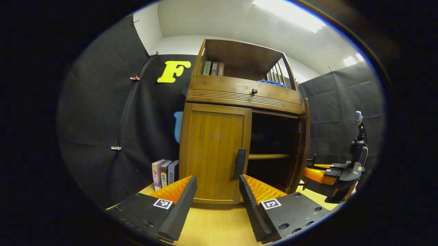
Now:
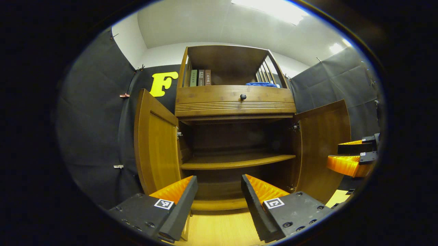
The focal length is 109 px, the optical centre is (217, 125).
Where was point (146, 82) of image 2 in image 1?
[158, 68]
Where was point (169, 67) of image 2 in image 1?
[183, 56]
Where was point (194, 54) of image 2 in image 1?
[210, 46]
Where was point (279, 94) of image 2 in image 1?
[288, 94]
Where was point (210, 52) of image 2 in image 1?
[227, 46]
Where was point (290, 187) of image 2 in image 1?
[285, 186]
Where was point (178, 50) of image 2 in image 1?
[193, 42]
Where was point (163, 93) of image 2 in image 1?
[173, 79]
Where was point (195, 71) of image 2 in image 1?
[209, 62]
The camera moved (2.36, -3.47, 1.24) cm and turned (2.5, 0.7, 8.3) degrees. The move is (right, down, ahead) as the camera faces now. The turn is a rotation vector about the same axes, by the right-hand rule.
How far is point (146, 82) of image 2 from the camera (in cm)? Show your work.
In image 1: (158, 68)
Lens distortion: too large to triangulate
Depth ≈ 86.3 cm
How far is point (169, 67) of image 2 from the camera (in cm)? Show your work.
In image 1: (183, 56)
Lens distortion: too large to triangulate
Depth ≈ 97.9 cm
